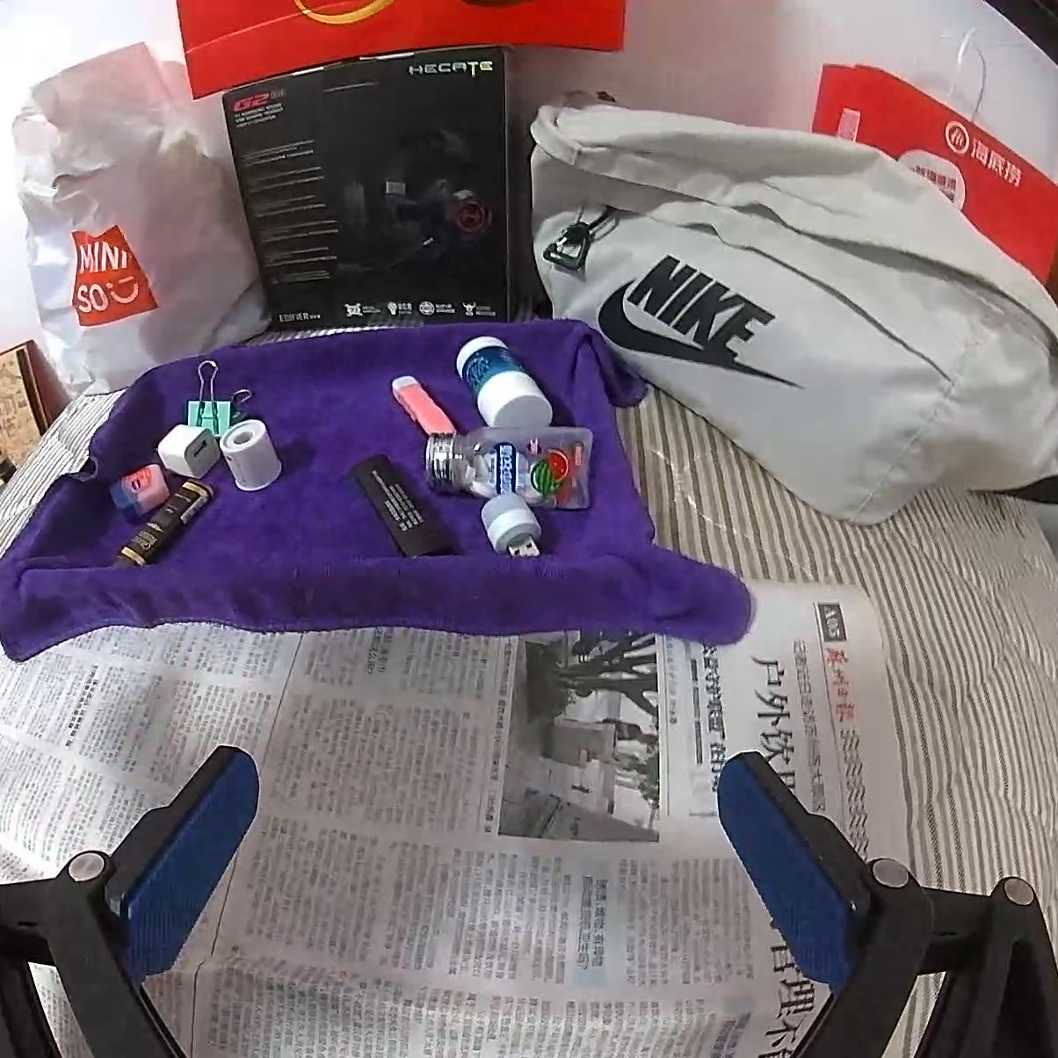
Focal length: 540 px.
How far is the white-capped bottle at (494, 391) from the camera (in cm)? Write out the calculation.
Actual size ≈ 3.3 cm
Endpoints: (475, 404), (526, 372)
Size in the image = √((526 - 475)² + (404 - 372)²) = 60 px
Distance from the camera = focal length · actual size / size in the image = 540 · 3.3 / 60 = 29.7 cm
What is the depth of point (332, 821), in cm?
18.7
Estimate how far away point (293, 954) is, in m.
0.15
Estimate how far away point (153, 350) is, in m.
0.35
